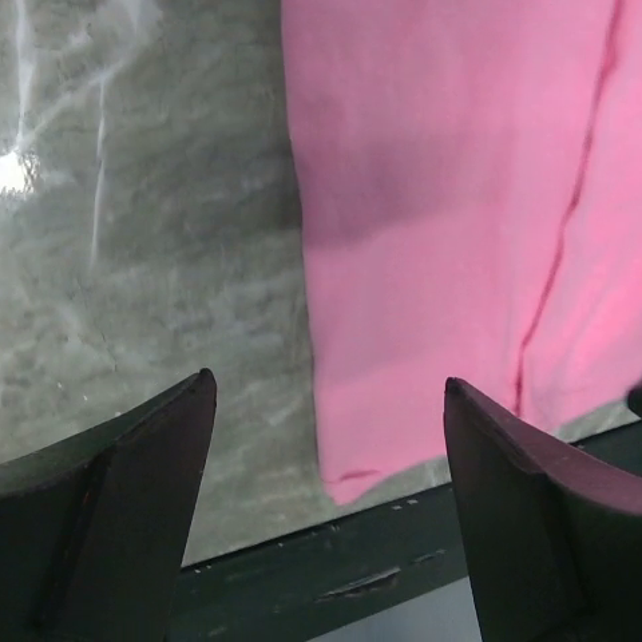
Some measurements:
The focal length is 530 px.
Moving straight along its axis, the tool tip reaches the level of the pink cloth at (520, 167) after 4.3 inches.
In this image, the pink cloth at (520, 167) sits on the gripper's right.
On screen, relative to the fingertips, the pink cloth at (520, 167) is higher.
